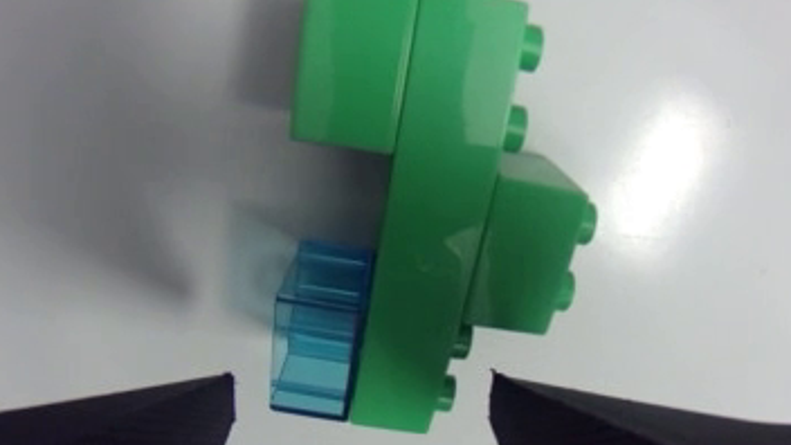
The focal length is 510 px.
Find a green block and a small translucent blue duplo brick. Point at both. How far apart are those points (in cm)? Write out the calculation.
Green block: at (540, 210), depth ≈ 9.0 cm
Small translucent blue duplo brick: at (322, 304), depth ≈ 10.6 cm
Difference in the image plane ≈ 4.5 cm
Depth difference = 10.6 − 9.0 = 1.6 cm
Total distance = √(difference in the image plane² + depth difference²) = √(4.5² + 1.6²) = 4.8 cm
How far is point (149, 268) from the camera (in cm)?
13.8
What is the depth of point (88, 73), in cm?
11.5
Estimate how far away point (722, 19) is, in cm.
9.8
